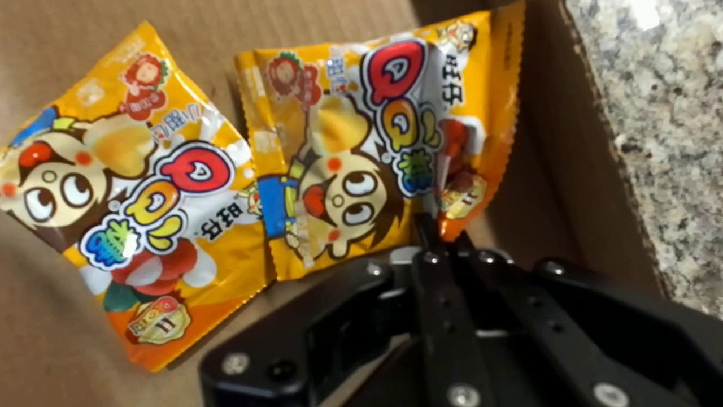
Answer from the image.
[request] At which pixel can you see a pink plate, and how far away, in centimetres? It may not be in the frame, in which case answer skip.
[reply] skip
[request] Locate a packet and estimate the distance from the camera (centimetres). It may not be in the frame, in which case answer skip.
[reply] (361,152), 16.7 cm
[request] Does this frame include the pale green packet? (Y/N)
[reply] N
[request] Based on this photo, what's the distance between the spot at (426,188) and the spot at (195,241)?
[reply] roughly 9.6 cm
